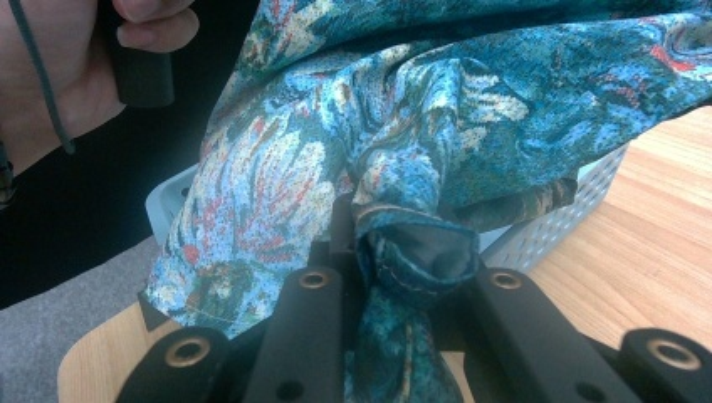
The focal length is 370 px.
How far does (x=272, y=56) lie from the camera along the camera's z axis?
131 millimetres

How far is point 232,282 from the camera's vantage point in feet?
0.43

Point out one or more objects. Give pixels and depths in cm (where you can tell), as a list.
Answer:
- basket [578, 202]
- cloth [403, 252]: 7.5 cm

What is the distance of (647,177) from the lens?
0.954ft

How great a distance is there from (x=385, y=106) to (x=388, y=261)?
54 mm

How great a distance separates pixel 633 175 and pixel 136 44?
35.2 cm

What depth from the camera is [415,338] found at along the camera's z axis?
7.2 cm

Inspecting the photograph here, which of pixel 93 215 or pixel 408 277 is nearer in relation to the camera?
pixel 408 277

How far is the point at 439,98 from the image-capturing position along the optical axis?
0.09 meters

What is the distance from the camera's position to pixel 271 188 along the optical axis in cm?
12.0

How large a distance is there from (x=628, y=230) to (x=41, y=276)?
4.024ft

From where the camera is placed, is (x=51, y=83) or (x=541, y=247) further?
(x=541, y=247)

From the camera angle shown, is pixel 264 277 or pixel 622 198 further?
pixel 622 198

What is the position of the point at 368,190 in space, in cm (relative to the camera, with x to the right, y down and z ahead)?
(0.3, -0.3, 9.2)

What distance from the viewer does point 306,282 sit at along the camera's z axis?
0.07 m

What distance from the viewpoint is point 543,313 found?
0.201ft

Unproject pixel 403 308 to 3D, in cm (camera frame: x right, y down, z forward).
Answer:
(1.0, 2.2, 7.6)

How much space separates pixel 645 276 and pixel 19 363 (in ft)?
4.80
